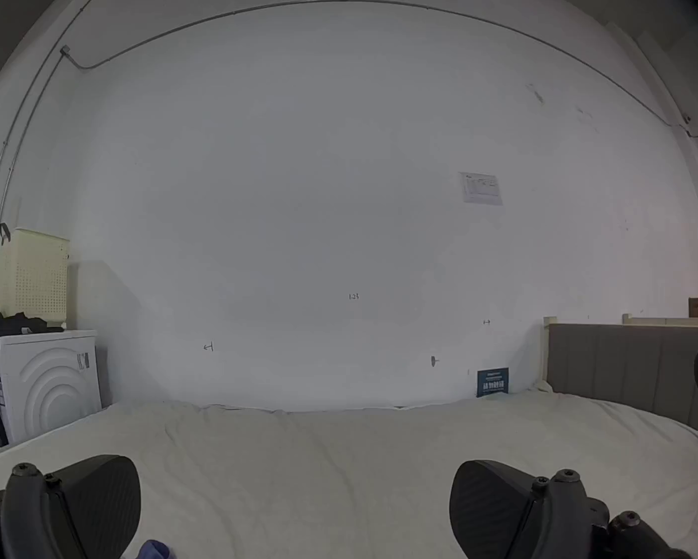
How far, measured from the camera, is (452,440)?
0.696 meters

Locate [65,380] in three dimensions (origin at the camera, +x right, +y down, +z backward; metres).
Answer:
(-1.150, 0.375, -0.701)

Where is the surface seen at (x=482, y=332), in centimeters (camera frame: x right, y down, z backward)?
(61.1, 21.8, -119.2)

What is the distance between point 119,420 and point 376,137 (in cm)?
162.1

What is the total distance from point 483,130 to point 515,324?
3.352ft

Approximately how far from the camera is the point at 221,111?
1.262 meters

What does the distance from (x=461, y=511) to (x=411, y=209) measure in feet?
4.144

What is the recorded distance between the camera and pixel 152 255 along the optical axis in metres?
1.140

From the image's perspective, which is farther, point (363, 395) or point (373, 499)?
point (363, 395)

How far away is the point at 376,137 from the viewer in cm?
128.7

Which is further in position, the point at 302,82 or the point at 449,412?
the point at 302,82

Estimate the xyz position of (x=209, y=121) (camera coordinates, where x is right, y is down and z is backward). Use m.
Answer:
(-0.688, -0.875, -1.250)

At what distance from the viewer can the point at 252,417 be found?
0.898 meters

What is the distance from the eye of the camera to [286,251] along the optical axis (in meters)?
1.181

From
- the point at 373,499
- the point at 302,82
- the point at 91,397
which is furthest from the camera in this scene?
the point at 302,82

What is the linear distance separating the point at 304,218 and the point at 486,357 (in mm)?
1012

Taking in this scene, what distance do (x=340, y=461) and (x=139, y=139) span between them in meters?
1.851

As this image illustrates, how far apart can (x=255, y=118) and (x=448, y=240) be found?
3.625 feet

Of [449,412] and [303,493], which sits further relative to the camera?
[449,412]

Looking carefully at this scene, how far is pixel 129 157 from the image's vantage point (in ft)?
3.944

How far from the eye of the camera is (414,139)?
1.301m

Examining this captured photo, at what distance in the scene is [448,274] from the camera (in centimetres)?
121.6

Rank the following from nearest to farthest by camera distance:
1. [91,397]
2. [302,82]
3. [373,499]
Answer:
[373,499], [91,397], [302,82]
